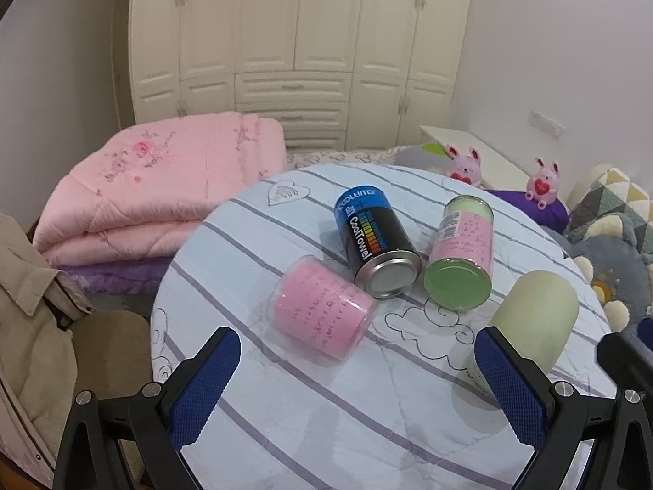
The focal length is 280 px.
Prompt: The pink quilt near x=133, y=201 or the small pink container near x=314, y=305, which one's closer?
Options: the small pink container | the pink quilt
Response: the small pink container

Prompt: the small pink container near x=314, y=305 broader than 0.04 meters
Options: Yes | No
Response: Yes

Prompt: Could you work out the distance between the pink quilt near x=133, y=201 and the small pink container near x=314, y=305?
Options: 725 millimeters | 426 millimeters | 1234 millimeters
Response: 725 millimeters

